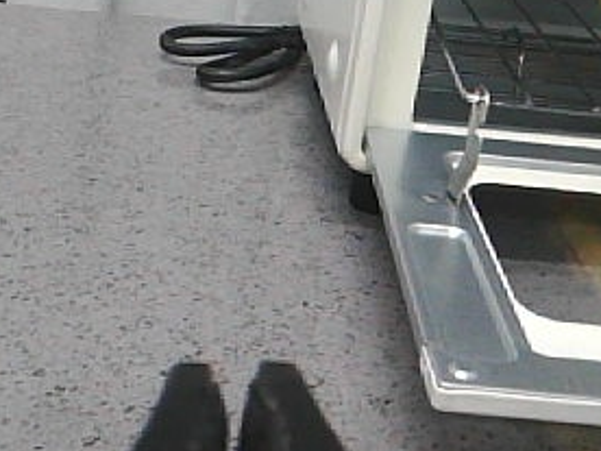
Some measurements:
depth from camera for the spot at <86, 14>
Use centimeters. Reply in plain English.
The scene depth at the spot at <86, 14> is 65.6 cm.
depth from camera for the spot at <497, 321>
Use centimeters. Reply in plain English.
The scene depth at the spot at <497, 321> is 30.8 cm.
depth from camera for the spot at <184, 423>
Use centimeters. Reply in plain English.
The scene depth at the spot at <184, 423> is 9.7 cm.
depth from camera for the spot at <157, 33>
Use centimeters. Reply in plain English.
The scene depth at the spot at <157, 33> is 63.7 cm.
depth from camera for the spot at <101, 114>
Use centimeters. Reply in plain English.
The scene depth at the spot at <101, 114> is 50.9 cm.
depth from camera for the spot at <192, 393>
Use centimeters. Reply in plain English.
The scene depth at the spot at <192, 393> is 10.3 cm.
